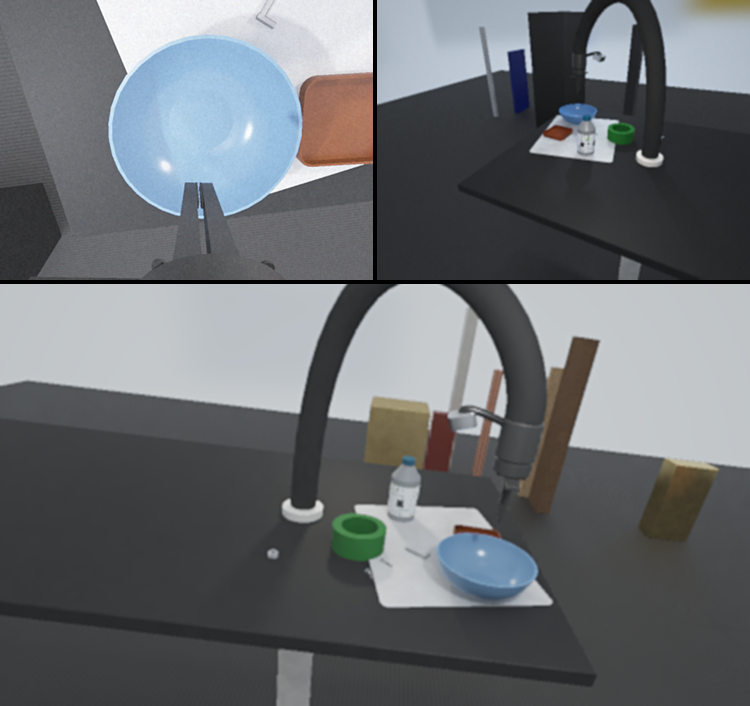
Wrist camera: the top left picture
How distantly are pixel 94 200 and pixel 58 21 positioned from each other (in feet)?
0.693

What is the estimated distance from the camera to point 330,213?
1.397 meters

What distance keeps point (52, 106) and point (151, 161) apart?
12.7 centimetres

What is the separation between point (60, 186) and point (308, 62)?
1.069 ft

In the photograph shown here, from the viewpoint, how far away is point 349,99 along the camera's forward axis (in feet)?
0.979

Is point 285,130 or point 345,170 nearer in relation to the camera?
point 285,130

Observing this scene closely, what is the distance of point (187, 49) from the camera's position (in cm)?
24.5

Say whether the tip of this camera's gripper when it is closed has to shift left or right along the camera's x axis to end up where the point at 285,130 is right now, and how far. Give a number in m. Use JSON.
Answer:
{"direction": "right", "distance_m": 0.092}

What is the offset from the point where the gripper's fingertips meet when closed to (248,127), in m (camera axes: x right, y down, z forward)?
(0.062, -0.043, 0.128)

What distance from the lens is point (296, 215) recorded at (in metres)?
1.398

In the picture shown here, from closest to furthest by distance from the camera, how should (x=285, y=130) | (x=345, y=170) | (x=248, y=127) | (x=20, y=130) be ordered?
(x=285, y=130)
(x=248, y=127)
(x=345, y=170)
(x=20, y=130)

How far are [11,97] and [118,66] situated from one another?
1.116 metres

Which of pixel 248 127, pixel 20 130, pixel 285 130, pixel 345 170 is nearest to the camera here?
pixel 285 130

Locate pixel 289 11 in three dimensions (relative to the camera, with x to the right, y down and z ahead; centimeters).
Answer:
(10.4, -13.0, 26.9)

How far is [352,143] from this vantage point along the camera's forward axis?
317 millimetres

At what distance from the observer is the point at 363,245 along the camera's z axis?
1475mm

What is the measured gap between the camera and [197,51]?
25.0 cm

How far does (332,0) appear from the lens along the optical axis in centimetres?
26.7

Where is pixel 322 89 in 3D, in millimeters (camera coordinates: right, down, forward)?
(150, -56, 294)

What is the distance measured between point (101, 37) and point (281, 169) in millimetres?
228

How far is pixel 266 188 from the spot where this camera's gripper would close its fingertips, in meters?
0.127

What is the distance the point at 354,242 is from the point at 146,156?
5.289 ft

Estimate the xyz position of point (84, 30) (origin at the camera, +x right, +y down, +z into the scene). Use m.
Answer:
(-0.105, -0.112, 0.273)

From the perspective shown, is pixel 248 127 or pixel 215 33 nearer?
pixel 215 33

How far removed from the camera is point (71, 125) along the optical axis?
0.307 meters

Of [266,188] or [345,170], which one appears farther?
[345,170]
